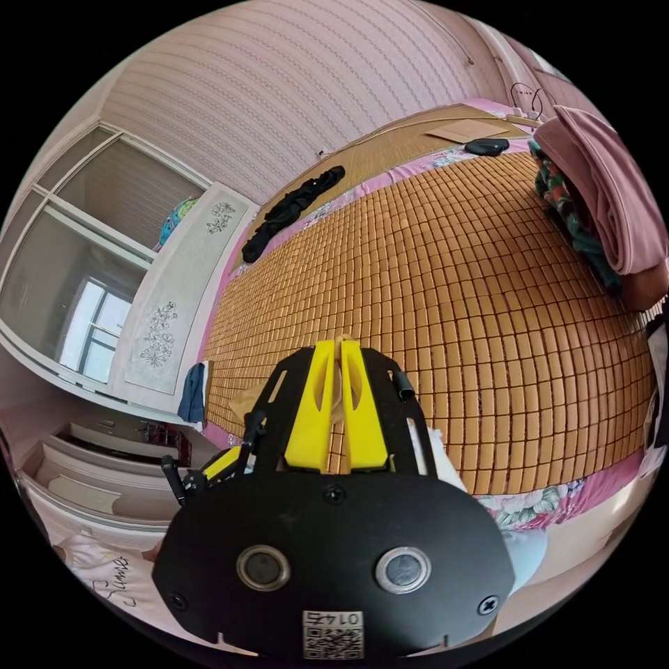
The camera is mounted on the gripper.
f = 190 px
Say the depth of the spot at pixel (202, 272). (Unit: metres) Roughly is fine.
1.06

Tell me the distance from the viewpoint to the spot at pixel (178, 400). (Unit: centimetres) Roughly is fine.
86

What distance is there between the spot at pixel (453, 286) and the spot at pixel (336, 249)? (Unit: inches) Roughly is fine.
14

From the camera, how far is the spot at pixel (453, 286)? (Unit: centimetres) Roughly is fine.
29

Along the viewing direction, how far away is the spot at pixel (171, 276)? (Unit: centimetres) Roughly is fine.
91

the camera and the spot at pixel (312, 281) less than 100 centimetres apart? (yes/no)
Yes.

